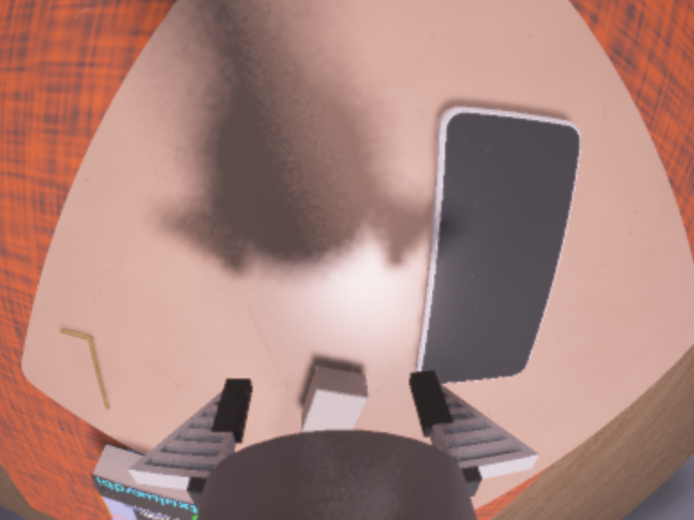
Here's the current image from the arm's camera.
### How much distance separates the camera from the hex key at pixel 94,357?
Close to 192 millimetres.

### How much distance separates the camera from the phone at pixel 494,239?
Close to 166 millimetres.

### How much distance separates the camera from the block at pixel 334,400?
Close to 191 millimetres.

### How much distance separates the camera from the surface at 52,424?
Close to 231 millimetres.

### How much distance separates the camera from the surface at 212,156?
Close to 150 millimetres.

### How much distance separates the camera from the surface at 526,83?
Close to 142 millimetres.

